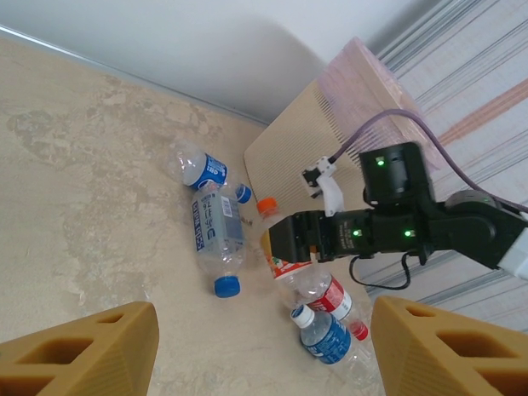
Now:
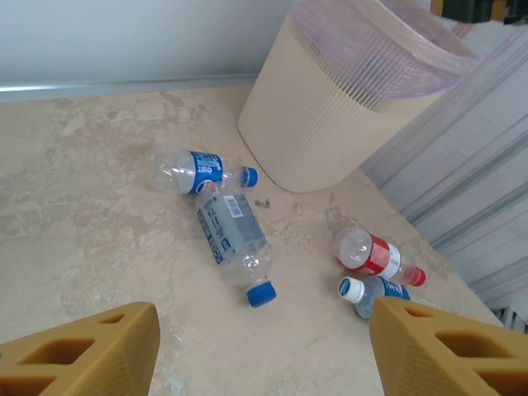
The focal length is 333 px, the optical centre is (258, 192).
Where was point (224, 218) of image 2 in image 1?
[216, 212]
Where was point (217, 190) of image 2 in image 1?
[217, 190]
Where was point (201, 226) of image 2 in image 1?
[192, 215]
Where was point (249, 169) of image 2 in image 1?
[245, 188]
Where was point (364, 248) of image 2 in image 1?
[323, 283]
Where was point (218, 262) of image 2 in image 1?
[198, 249]
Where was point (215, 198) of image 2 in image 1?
[213, 195]
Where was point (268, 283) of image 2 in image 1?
[236, 278]
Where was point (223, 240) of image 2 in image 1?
[210, 230]
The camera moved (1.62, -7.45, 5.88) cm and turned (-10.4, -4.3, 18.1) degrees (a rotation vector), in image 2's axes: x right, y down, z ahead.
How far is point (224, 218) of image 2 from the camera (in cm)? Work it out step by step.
Match in image 1: (216, 212)
Lens distortion: small
Without the rotation = (216, 212) rotated by (10.4, 4.3, -18.1) degrees = (240, 161)
Disparity in y = 161 - 218 = -57 px
Pixels from centre = 161 - 192 = -31 px
Depth = (focal length * move down - pixels from centre * move ahead) / disparity = (333 * (-7.45) - (-31) * 5.88) / (-57) = (-2480.85 - (-182.28)) / (-57) = -2298.57 / (-57) = 40.3 cm
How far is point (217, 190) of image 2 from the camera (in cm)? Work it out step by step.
Match in image 1: (217, 190)
Lens distortion: small
Without the rotation = (217, 190) rotated by (10.4, 4.3, -18.1) degrees = (233, 139)
Disparity in y = 139 - 190 = -51 px
Pixels from centre = 139 - 192 = -53 px
Depth = (focal length * move down - pixels from centre * move ahead) / disparity = (333 * (-7.45) - (-53) * 5.88) / (-51) = (-2480.85 - (-311.64)) / (-51) = -2169.21 / (-51) = 42.5 cm
